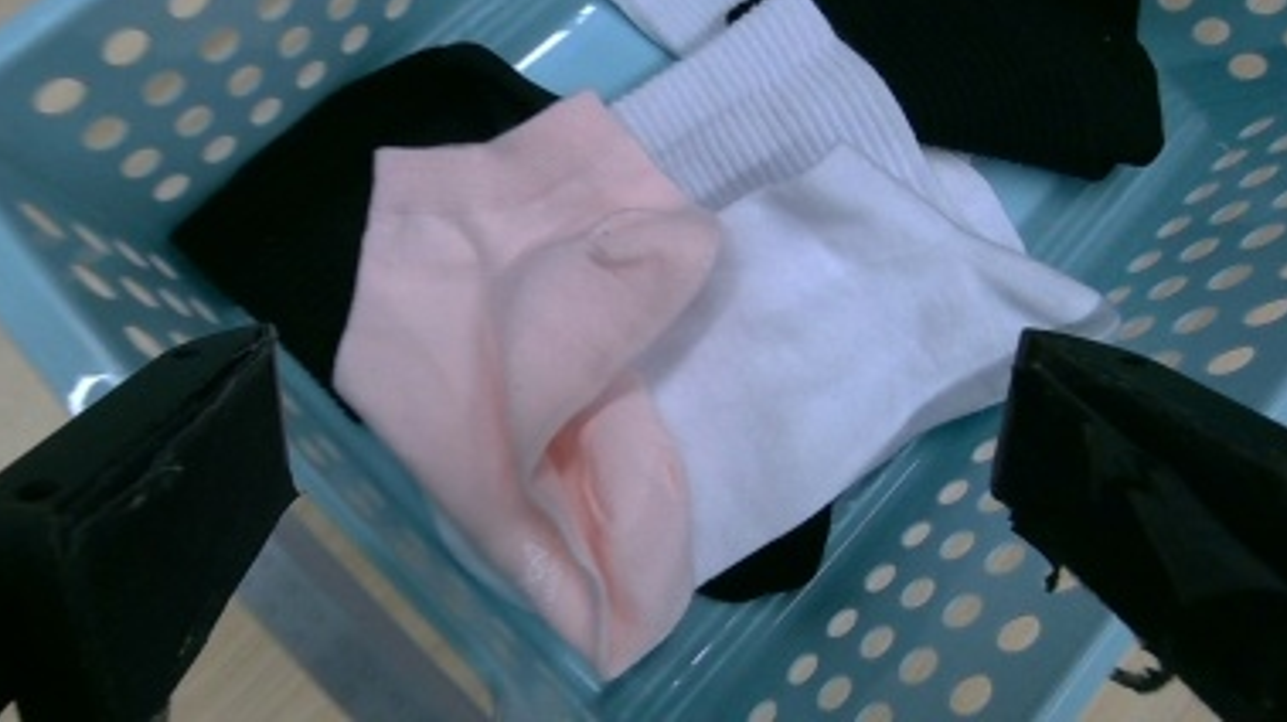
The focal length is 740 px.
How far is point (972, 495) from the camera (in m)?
0.185
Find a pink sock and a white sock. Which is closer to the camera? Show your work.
Pink sock: pixel (532, 400), depth ~ 17.2 cm
White sock: pixel (852, 315), depth ~ 19.4 cm
Compare the depths: 17.2 < 19.4
Closer to the camera: pink sock
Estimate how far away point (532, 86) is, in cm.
20.0
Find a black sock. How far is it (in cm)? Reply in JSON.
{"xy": [1006, 22], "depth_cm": 21.8}
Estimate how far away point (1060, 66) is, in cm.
21.6
